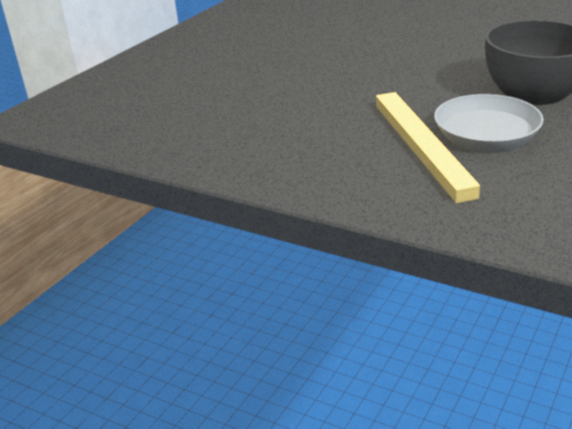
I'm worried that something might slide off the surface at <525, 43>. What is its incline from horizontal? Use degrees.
77
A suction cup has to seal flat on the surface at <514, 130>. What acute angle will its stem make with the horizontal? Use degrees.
90
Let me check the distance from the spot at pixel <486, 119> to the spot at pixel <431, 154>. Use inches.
4
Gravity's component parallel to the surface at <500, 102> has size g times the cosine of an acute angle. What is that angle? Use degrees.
28
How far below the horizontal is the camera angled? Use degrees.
32
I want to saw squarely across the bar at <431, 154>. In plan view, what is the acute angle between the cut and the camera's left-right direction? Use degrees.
10
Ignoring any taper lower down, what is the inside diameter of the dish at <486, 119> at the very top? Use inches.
4
